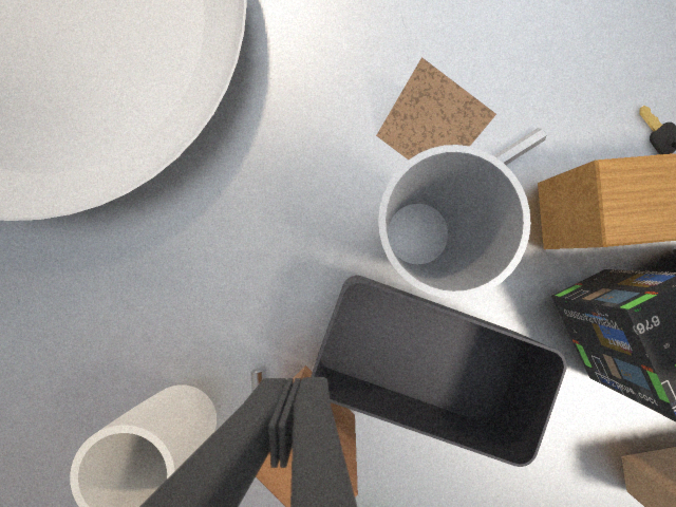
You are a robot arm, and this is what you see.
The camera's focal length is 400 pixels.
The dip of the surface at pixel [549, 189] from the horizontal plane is 90 deg.
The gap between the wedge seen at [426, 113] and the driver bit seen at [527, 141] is 0.014 m.
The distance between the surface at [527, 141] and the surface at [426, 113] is 0.073 m.
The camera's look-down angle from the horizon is 88 deg.
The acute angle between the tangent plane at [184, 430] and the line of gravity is 1 deg.
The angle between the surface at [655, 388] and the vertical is 0 deg.
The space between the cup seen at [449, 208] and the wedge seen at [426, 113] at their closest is 0.014 m.
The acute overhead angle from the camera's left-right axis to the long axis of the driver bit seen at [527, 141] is 32 deg.
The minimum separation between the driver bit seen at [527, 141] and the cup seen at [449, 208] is 0.036 m.
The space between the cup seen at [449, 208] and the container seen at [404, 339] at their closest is 0.010 m.
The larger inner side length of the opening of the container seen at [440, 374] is 0.124 m.
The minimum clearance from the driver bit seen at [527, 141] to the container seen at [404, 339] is 0.090 m.
